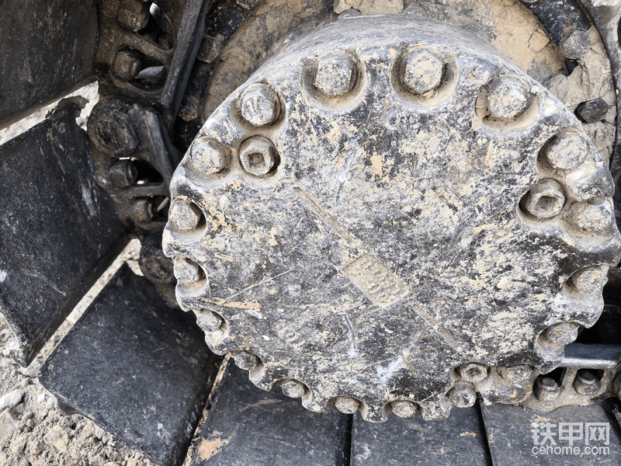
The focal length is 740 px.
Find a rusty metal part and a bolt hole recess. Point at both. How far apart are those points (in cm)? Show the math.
Rusty metal part: pixel (133, 161), depth ≈ 79.7 cm
Bolt hole recess: pixel (437, 90), depth ≈ 56.9 cm
Offset across the image ≈ 29.2 cm
Depth offset = 79.7 − 56.9 = 22.8 cm
Straight-line distance = √(offset across the image² + depth offset²) = √(29.2² + 22.8²) = 37.0 cm
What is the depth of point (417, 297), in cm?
64.4
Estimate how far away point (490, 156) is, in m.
0.576
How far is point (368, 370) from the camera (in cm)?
69.4
